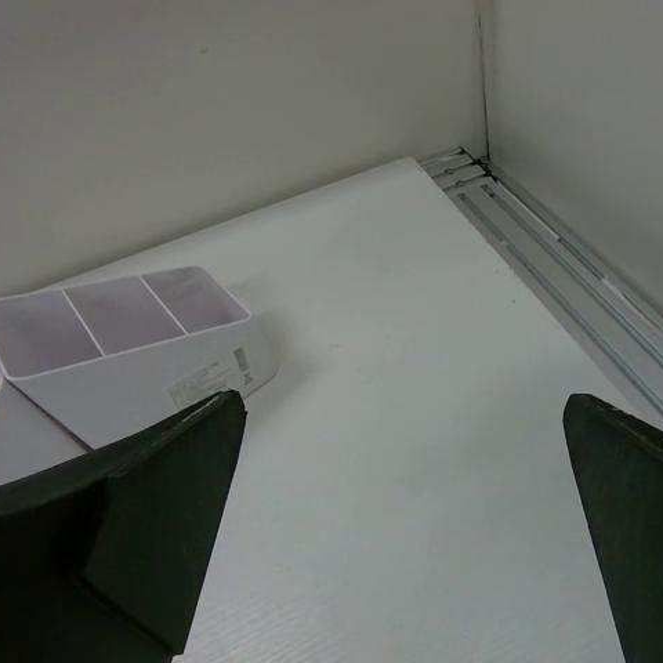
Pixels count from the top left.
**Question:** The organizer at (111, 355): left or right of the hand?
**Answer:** left

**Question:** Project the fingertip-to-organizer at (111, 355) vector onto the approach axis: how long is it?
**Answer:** 130mm

